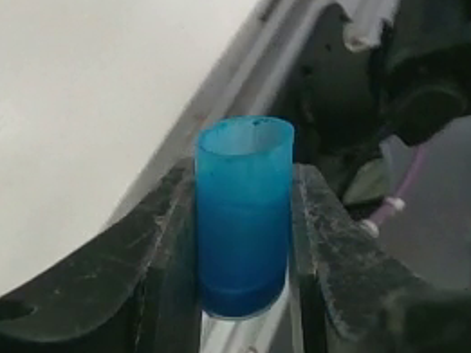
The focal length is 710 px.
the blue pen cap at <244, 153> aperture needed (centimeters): 1.4
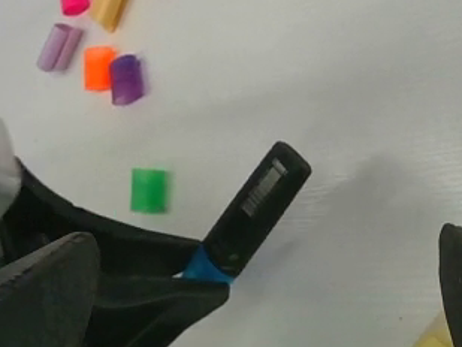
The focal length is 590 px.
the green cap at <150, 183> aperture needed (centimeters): 2.6
